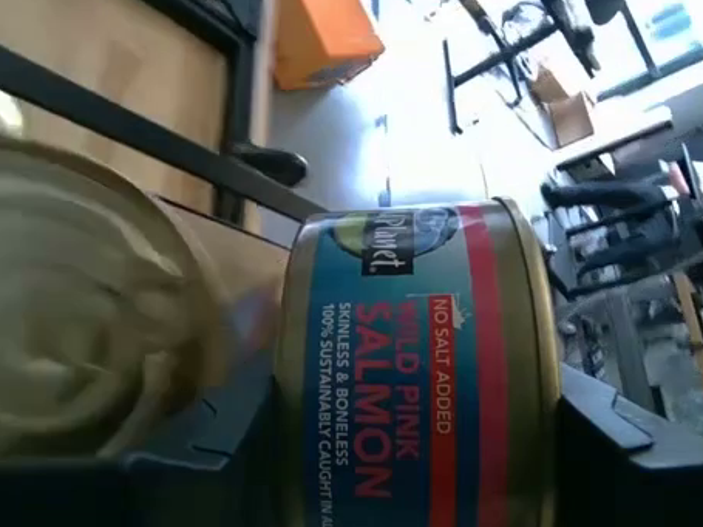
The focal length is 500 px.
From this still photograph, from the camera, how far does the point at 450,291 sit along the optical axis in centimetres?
8.3

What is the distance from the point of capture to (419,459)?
7.5cm

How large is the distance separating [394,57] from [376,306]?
8.889ft

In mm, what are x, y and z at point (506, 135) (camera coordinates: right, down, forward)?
(1052, -873, 3427)

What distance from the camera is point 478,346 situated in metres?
0.078

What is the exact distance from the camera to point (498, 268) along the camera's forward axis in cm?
8.4

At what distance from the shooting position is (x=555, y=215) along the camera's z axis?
3539 mm

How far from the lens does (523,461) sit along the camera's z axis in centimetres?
7.4

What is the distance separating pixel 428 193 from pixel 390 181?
1.010 ft

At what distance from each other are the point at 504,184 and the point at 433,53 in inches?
35.82

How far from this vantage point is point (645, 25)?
12.194 feet

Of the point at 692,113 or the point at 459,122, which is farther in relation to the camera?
the point at 692,113

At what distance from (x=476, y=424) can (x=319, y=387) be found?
0.080 ft

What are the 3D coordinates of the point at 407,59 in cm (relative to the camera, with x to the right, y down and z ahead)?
(29.4, -107.8, 266.5)

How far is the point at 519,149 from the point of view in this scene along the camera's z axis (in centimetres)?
355.7

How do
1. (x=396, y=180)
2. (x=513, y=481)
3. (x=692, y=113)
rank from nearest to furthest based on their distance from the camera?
(x=513, y=481), (x=396, y=180), (x=692, y=113)

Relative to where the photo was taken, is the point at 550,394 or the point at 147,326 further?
the point at 147,326
